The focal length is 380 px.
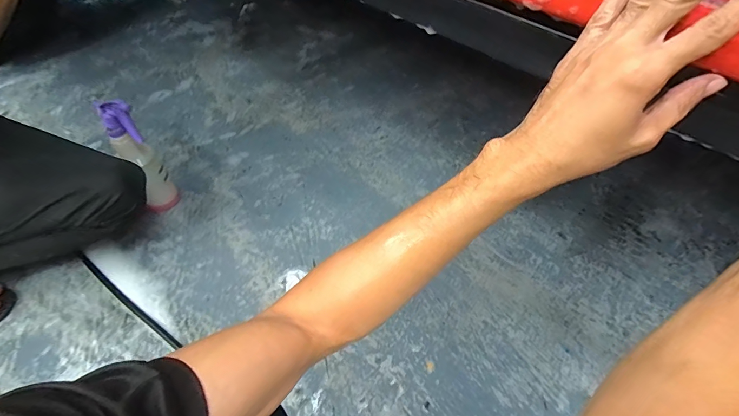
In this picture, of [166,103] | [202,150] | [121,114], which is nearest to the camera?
[121,114]

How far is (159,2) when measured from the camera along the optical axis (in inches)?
57.90

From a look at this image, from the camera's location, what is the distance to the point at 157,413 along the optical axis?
241 mm

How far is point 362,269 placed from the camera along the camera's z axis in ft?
1.088

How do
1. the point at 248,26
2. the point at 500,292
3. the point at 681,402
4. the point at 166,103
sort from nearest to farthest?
the point at 681,402 < the point at 500,292 < the point at 166,103 < the point at 248,26

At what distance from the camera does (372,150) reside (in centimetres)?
109.4

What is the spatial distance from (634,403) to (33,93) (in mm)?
1631

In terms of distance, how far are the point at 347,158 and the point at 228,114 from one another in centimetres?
41.3

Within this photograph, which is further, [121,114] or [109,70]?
[109,70]

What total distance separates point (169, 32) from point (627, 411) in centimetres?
162.3

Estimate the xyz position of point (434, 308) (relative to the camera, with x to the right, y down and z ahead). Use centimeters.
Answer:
(14.3, 22.0, 83.7)

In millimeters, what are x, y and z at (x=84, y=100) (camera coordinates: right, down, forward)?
(-882, -333, 1183)

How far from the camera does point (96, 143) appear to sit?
108.2 cm

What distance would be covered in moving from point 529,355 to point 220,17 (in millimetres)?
1491

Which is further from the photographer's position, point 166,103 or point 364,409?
point 166,103

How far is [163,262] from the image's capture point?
874 millimetres

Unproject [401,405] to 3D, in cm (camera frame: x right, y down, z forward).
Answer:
(6.0, 37.7, 72.9)

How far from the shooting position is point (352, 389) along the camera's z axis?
0.745 m

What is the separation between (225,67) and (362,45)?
1.535 ft

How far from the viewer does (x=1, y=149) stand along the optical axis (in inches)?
27.92

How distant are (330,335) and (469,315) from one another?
56.4 cm

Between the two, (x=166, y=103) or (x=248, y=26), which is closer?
(x=166, y=103)

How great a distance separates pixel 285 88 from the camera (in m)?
1.238
